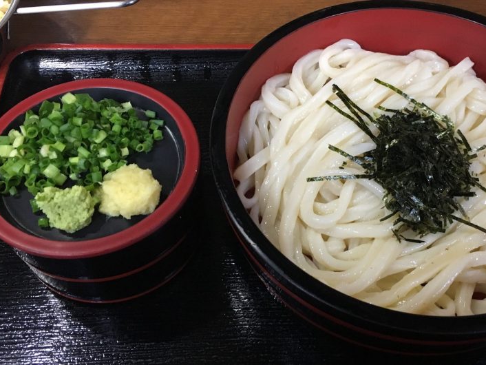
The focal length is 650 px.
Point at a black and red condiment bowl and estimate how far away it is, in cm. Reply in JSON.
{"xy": [106, 237], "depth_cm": 30.6}
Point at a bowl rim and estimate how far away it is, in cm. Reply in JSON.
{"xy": [96, 243], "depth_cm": 30.3}
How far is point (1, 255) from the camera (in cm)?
35.6
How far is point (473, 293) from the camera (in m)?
0.331
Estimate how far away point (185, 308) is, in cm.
34.4
